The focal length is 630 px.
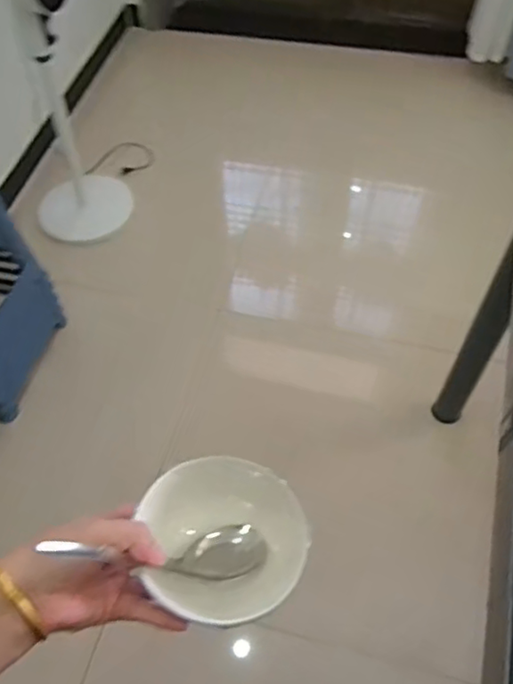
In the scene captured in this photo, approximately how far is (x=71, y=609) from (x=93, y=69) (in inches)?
104.08

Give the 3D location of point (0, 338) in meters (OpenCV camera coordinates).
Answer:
(-0.605, -0.006, 1.450)

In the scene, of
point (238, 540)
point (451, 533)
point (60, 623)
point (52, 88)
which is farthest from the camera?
point (52, 88)

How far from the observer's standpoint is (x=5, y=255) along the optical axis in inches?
57.01

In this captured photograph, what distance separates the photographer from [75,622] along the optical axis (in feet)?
1.184

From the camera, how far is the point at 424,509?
155.4 centimetres

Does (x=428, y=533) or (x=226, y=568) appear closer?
(x=226, y=568)

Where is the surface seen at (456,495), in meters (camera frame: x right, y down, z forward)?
(0.477, 0.371, 1.506)

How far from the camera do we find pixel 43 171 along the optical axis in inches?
85.31

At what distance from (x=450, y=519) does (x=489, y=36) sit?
1641 mm

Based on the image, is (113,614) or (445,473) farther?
(445,473)

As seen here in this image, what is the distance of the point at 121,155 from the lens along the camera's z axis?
211.1 cm

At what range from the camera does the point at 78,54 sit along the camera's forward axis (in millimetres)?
2559

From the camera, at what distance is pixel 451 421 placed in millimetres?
1540

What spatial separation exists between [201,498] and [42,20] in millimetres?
1530

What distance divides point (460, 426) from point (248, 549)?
48.68 inches

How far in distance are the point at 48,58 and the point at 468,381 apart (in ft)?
4.396

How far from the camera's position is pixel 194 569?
0.413 meters

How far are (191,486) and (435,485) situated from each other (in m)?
1.252

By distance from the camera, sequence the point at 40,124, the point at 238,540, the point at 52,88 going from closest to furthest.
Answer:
the point at 238,540
the point at 52,88
the point at 40,124

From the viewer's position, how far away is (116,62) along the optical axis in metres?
2.678

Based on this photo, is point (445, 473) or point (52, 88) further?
point (52, 88)

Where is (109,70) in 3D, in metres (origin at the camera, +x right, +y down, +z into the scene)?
(-0.609, -1.112, 2.656)
